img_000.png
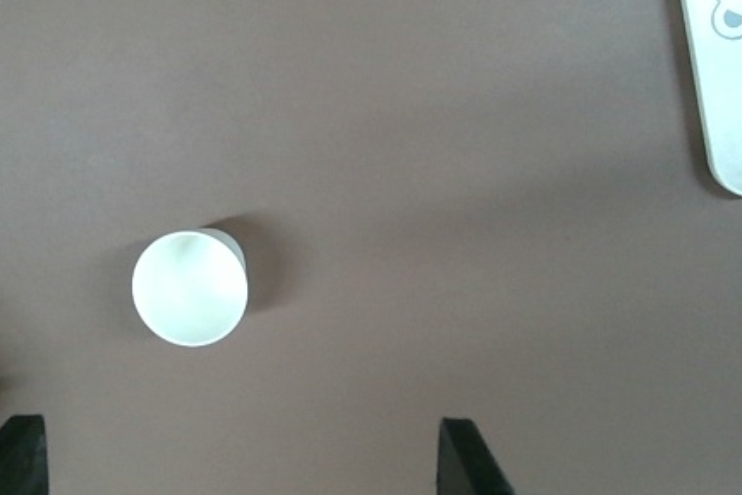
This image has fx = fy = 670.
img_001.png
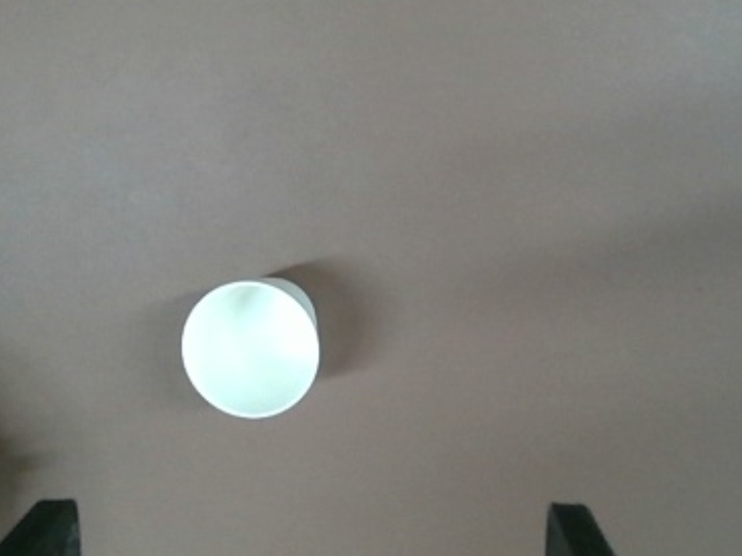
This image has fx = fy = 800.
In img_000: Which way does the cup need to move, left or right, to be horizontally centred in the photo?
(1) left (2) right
2
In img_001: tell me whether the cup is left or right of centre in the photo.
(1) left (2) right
1
